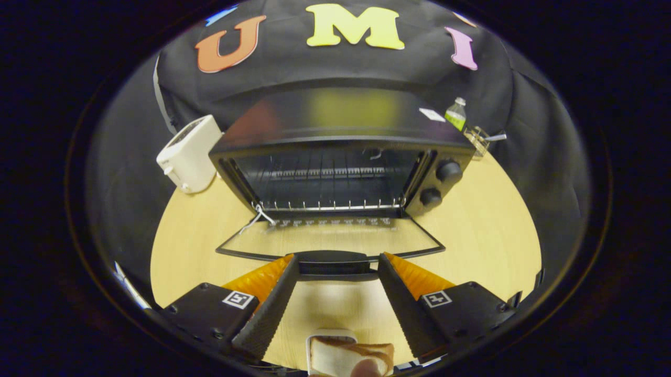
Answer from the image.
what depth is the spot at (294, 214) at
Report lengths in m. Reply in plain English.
Relative to the camera, the spot at (294, 214) sits at a depth of 0.276 m.

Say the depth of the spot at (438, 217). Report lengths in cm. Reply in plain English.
The camera is separated from the spot at (438, 217) by 28.2 cm.

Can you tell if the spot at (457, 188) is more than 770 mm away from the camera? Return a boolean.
False

